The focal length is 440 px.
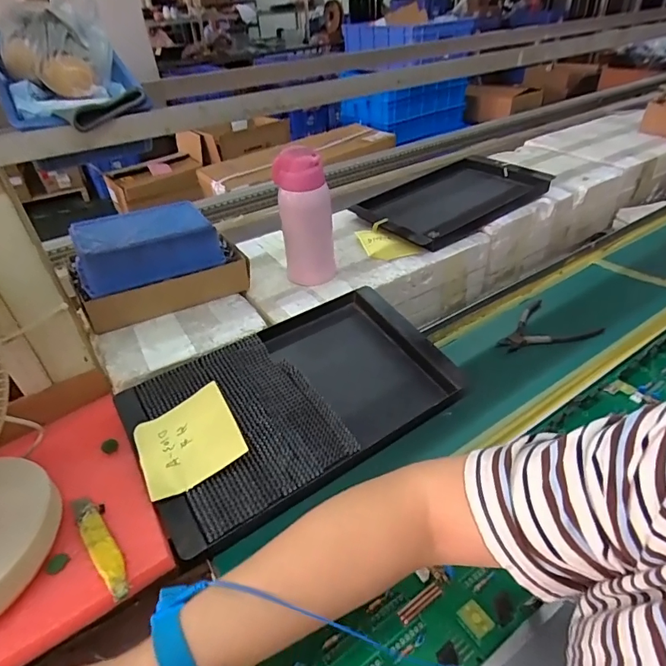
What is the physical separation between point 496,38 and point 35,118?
0.86 meters

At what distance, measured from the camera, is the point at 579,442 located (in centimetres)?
27.6

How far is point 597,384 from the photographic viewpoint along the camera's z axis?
1.878 ft

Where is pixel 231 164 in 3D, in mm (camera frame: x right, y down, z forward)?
(-332, -551, 1449)

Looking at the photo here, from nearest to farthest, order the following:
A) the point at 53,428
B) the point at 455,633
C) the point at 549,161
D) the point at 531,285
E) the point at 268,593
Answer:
the point at 268,593
the point at 455,633
the point at 53,428
the point at 531,285
the point at 549,161

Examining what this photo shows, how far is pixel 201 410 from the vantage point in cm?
48.7

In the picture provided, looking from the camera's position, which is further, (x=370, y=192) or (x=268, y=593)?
(x=370, y=192)

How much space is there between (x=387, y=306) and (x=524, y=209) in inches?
16.51

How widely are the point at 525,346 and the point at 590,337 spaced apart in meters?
0.09

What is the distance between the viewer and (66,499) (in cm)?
44.8

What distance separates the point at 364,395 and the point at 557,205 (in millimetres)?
620

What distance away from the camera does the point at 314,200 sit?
64.0cm

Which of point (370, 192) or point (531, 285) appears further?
point (370, 192)

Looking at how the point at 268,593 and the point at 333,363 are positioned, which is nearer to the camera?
the point at 268,593

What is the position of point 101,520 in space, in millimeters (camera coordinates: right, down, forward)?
(-220, 178, 422)

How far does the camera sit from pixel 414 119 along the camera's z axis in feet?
7.51

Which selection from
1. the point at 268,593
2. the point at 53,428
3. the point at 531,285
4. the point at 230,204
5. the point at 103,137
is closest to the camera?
the point at 268,593

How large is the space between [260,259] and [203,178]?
0.72 m

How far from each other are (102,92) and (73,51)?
0.176 ft

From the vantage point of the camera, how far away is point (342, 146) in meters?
1.44

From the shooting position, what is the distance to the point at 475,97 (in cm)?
243.3

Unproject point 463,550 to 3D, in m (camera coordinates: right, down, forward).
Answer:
(0.095, 0.158, 0.323)

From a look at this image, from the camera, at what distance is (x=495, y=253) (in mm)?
842
